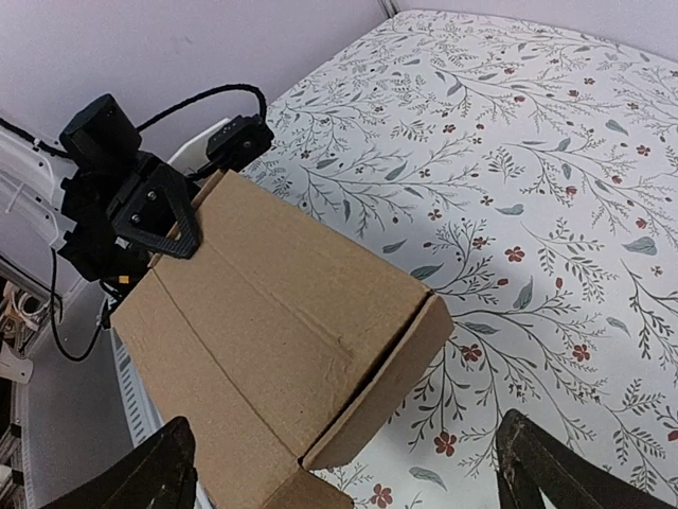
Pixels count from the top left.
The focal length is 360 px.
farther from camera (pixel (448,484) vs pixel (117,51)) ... pixel (117,51)
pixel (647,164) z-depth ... 268 mm
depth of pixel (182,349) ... 185 mm
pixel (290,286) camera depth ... 173 mm
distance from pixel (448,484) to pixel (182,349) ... 203 mm
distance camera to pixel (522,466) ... 77 mm
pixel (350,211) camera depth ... 406 mm
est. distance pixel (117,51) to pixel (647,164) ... 796 mm
